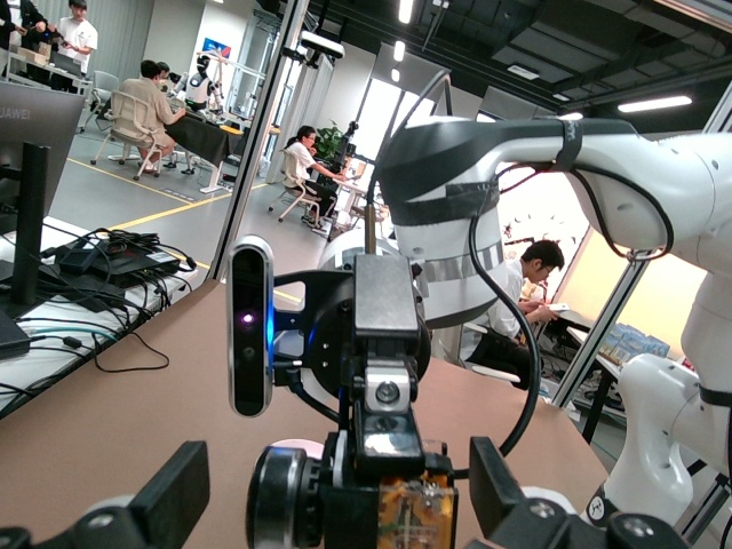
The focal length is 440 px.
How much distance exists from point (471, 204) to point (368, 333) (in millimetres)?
243

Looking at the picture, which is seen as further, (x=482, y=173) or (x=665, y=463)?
(x=665, y=463)

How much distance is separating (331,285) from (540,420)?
4.012 ft

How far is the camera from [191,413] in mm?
804

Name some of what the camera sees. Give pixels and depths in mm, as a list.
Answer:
- switch (414, 510): 170 mm

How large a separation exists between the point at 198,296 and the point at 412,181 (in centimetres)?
98.1

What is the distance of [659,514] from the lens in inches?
27.73

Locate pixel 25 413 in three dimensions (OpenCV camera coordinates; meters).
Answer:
(-0.526, 0.205, 0.672)

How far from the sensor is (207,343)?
3.421 feet

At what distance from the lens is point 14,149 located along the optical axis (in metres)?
0.85

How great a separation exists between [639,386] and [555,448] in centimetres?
52.1

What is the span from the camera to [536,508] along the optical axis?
0.10m

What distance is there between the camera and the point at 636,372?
0.77m

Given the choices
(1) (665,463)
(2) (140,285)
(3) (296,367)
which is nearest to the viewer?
(3) (296,367)

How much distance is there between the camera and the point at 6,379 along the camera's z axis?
716 mm

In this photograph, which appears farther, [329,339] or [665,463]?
[665,463]

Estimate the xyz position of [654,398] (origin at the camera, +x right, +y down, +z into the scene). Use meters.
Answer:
(0.465, 0.194, 0.717)

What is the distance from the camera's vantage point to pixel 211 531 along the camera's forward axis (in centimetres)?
60.2
